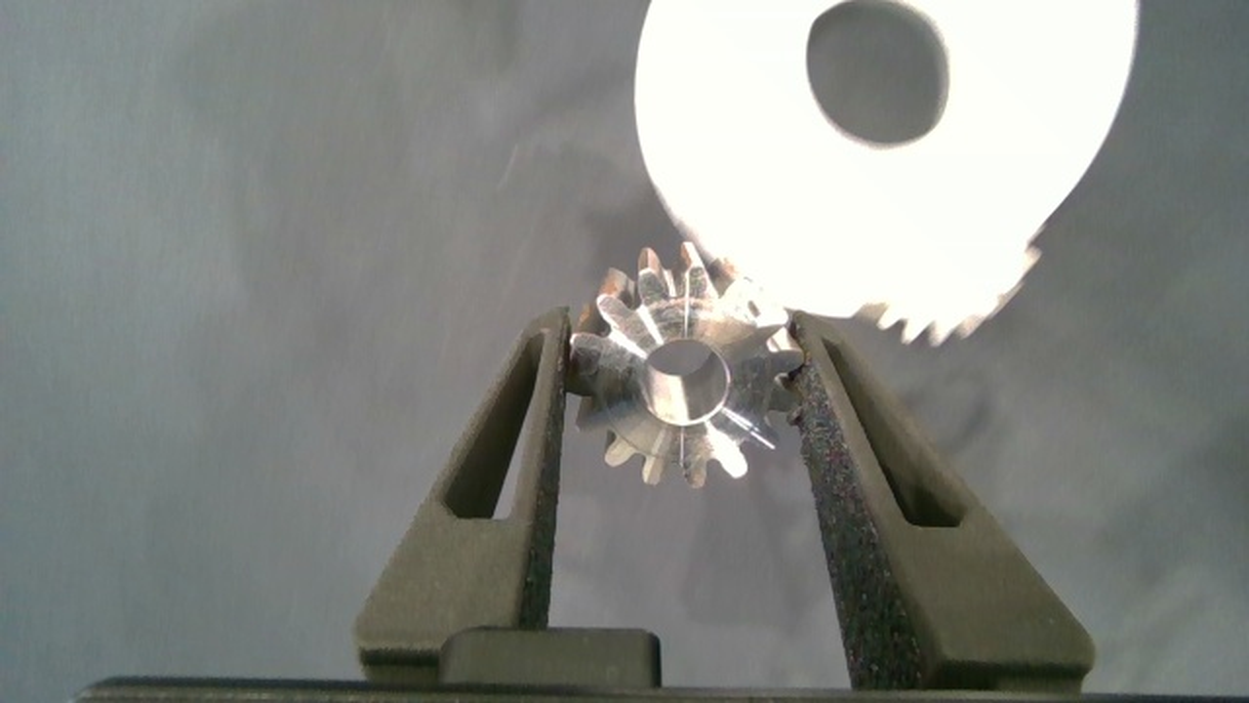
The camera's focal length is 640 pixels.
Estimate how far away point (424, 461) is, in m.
0.229
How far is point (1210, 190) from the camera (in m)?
0.202
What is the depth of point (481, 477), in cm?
8.8
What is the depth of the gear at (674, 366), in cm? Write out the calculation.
Actual size: about 3.7 cm
Edge pixels: (583, 317), (766, 417)
Apparent size = sqrt((766 - 583)^2 + (417 - 317)^2) = 209 px
Depth = focal length * actual size / apparent size = 640 * 3.7 / 209 = 11.3 cm
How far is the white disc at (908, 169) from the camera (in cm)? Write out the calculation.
Actual size: about 14.0 cm
Edge pixels: (648, 169), (1086, 169)
Apparent size = 1086 - 648 = 438 px
Depth = focal length * actual size / apparent size = 640 * 14.0 / 438 = 20.5 cm
